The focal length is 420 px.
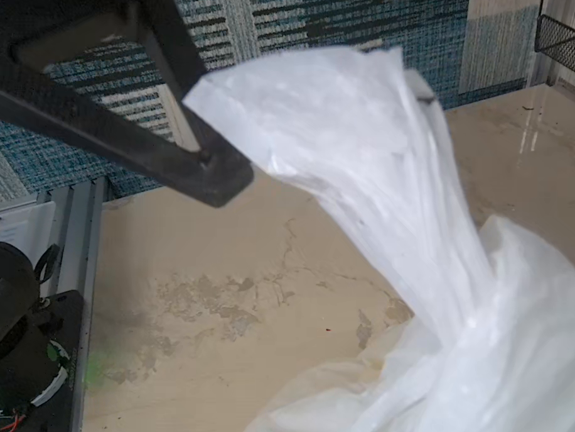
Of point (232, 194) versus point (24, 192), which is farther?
point (24, 192)

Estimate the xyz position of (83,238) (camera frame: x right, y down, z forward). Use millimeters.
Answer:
(-249, 31, 576)

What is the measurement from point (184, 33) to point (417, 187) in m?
0.09

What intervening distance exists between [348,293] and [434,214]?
35.2cm

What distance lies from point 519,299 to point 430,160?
32 millimetres

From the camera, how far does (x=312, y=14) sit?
0.61 m

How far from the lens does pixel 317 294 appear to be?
0.43m

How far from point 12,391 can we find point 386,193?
406mm

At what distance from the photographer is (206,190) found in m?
0.12

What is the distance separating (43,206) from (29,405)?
31.8 centimetres

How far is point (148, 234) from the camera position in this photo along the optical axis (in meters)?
0.56

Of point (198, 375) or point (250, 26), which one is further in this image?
point (250, 26)

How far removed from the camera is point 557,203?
18.41 inches

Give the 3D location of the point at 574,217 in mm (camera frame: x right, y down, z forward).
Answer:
(331, 1, 447)

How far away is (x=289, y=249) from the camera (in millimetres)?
492

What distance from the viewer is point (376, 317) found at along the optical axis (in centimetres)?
39.8

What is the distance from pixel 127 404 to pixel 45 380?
0.07m

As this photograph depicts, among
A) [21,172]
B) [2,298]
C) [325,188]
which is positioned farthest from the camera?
[21,172]

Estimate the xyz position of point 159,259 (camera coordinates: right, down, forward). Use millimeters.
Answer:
(-145, 51, 521)

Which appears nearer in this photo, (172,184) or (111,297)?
(172,184)

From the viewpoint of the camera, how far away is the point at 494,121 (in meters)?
0.62

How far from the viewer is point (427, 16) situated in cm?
64.0

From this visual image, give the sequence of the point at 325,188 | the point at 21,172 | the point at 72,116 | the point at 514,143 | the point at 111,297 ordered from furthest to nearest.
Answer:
the point at 21,172 → the point at 514,143 → the point at 111,297 → the point at 72,116 → the point at 325,188
